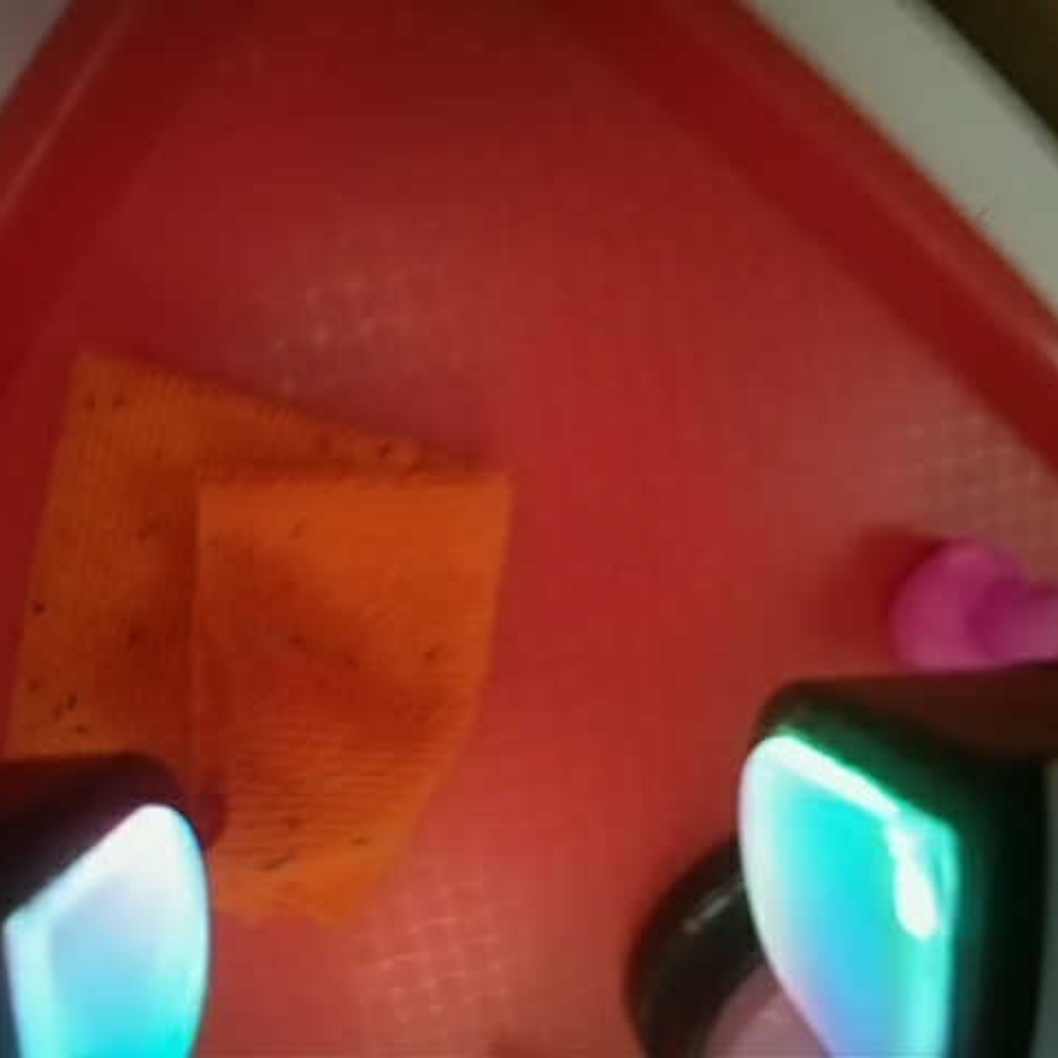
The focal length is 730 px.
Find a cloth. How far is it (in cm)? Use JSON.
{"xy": [276, 664], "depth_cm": 12.1}
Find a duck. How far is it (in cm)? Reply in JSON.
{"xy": [984, 607], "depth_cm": 14.0}
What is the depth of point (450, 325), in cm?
12.5
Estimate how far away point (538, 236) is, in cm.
12.5
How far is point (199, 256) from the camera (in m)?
0.116
